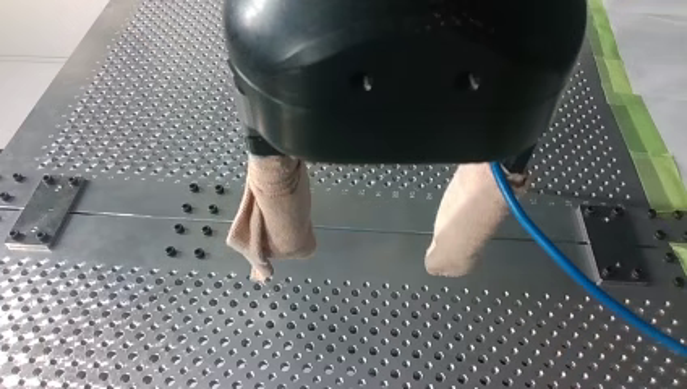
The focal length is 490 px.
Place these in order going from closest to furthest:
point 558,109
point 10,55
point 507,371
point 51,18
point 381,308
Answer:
1. point 507,371
2. point 381,308
3. point 558,109
4. point 51,18
5. point 10,55

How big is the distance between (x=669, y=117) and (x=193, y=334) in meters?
0.67

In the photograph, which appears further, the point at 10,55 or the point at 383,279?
the point at 10,55

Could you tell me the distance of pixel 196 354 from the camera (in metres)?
0.46

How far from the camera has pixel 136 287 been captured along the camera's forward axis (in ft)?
1.64

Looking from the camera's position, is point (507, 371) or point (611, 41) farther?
point (611, 41)

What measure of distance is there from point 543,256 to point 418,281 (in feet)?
0.46

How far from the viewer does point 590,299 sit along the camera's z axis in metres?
0.49

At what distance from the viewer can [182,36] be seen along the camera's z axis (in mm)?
783

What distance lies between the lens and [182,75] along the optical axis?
0.72 meters

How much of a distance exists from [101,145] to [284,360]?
380mm

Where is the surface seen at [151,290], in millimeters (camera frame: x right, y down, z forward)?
(-198, 81, 496)

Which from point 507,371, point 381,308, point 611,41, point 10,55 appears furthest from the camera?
point 10,55

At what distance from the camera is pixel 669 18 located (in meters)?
0.84

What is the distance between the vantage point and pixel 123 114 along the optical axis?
26.16 inches

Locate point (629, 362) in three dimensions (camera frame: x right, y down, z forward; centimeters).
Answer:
(25.8, 14.0, 45.5)

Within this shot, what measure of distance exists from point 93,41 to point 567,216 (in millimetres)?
732

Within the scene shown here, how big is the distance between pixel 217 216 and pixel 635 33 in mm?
729

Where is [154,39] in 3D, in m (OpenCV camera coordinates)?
(-0.305, -0.267, 0.775)

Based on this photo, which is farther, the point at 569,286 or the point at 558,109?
the point at 558,109

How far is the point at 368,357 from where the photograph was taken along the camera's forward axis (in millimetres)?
455

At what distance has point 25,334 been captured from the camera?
1.527ft

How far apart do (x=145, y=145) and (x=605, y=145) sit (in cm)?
58.8
